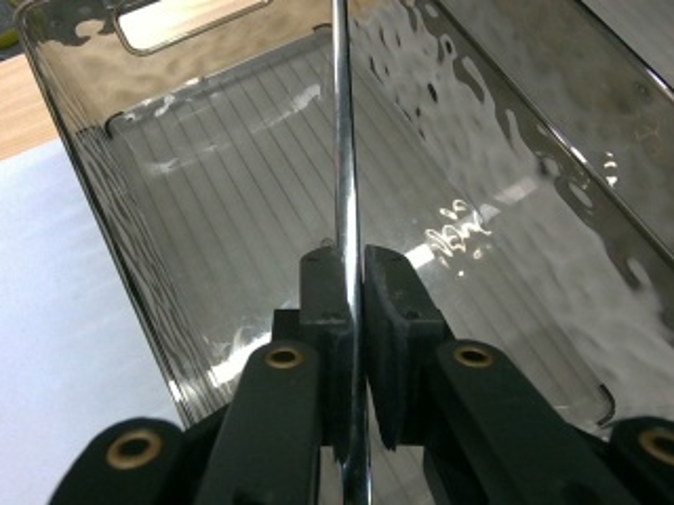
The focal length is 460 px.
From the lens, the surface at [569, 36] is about 0.20 m away.
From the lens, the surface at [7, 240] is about 0.22 m away.
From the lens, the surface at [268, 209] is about 0.23 m away.
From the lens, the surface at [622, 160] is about 0.20 m away.
